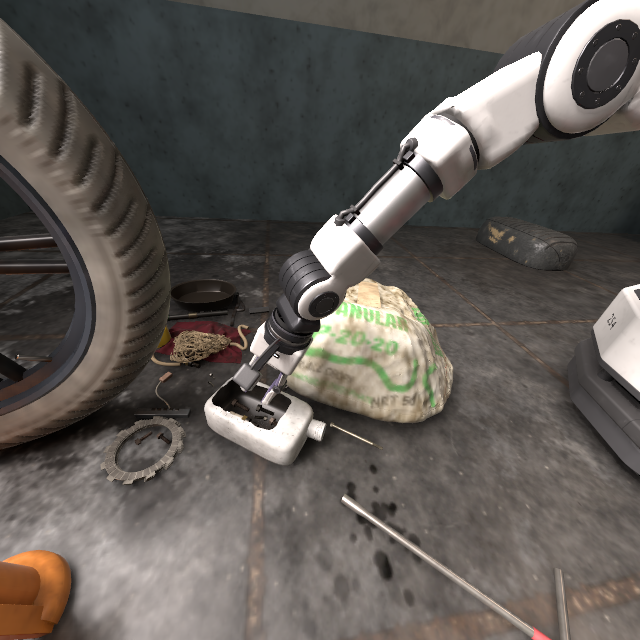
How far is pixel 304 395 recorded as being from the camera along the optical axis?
1.831ft

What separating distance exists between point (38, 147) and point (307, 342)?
341 millimetres

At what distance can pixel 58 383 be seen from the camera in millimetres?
396

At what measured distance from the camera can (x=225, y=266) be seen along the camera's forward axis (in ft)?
3.700

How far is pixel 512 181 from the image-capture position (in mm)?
1913

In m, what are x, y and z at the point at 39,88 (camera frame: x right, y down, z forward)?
(-0.260, -0.214, 0.248)

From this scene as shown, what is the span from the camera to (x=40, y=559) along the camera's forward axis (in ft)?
1.048

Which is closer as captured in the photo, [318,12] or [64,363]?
[64,363]

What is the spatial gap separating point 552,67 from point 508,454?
56.8 centimetres

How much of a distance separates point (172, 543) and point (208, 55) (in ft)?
6.324

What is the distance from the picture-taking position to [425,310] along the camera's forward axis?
940 millimetres

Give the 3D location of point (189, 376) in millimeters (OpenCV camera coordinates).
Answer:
(-297, 129, 609)

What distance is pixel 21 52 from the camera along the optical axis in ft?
0.787

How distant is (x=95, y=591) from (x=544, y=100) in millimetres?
698

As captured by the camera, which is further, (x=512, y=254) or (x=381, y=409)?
(x=512, y=254)

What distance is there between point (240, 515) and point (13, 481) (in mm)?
354

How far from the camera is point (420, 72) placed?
58.94 inches

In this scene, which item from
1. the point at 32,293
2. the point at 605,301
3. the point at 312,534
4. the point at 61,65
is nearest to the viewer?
the point at 312,534

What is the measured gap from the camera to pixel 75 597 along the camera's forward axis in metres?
0.314

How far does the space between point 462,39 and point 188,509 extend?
7.531ft

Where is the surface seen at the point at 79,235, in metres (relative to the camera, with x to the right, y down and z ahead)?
(-0.276, -0.097, 0.307)

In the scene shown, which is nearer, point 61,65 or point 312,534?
point 312,534

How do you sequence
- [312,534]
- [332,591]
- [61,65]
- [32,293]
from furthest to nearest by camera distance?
[61,65]
[32,293]
[312,534]
[332,591]
